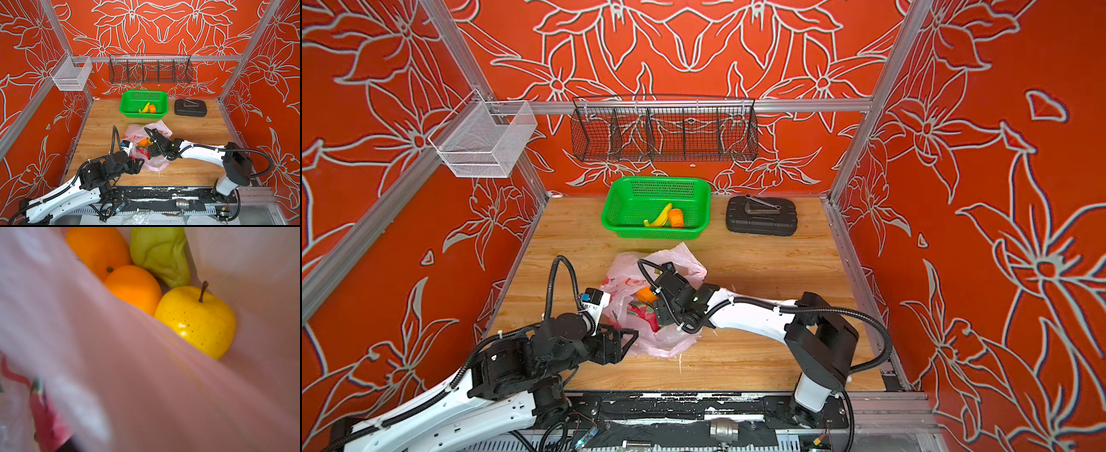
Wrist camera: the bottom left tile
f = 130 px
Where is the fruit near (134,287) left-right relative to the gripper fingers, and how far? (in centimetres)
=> 2.1 left
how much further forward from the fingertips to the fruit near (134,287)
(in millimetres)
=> 66
